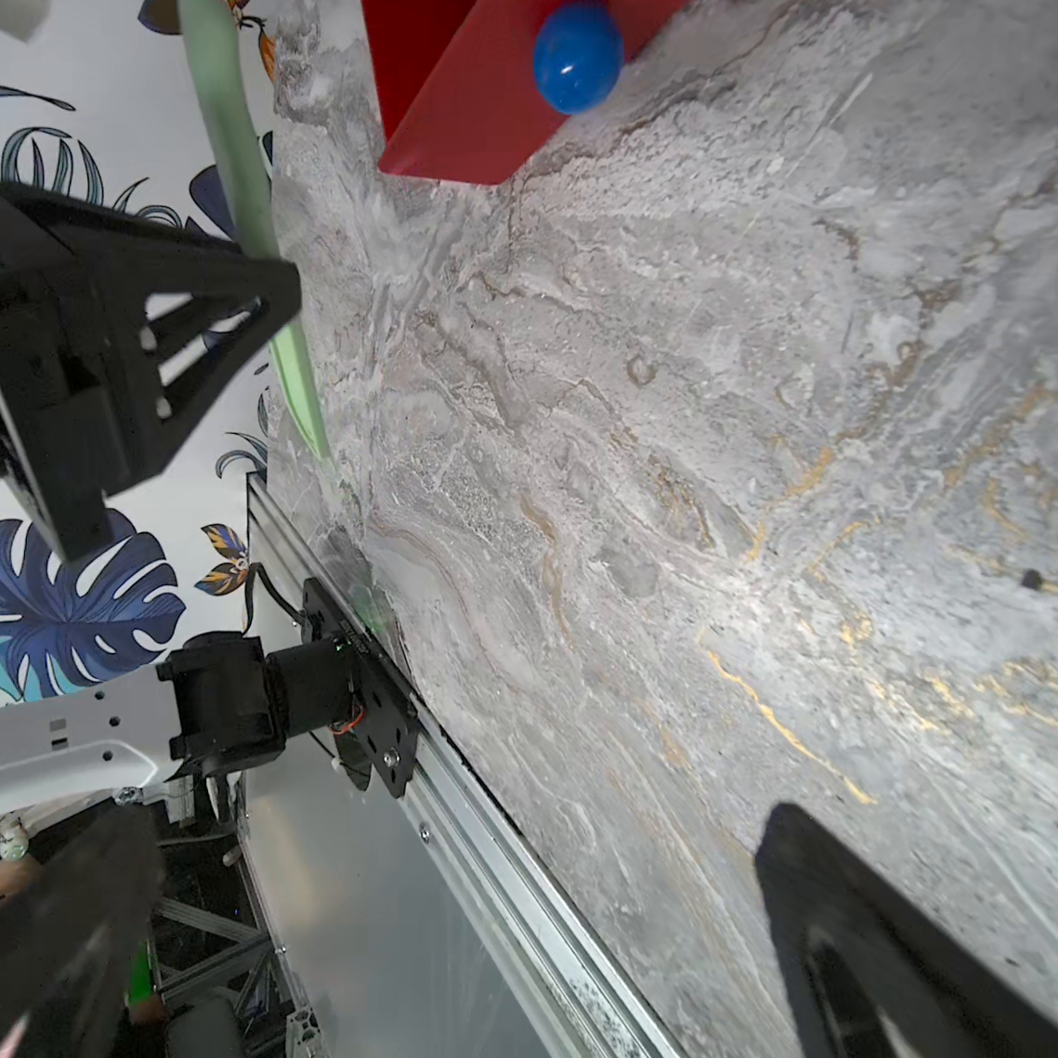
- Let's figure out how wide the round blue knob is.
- 29 millimeters.
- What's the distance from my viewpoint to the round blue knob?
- 206 millimeters.
